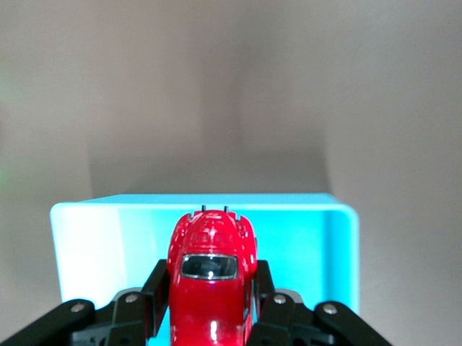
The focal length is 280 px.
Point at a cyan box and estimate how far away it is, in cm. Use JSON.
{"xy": [94, 238], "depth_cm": 29.7}
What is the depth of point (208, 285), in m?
0.125
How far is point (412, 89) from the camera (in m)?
0.266
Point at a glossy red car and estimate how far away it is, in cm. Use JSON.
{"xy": [211, 281], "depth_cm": 12.5}
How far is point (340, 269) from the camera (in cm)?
28.0
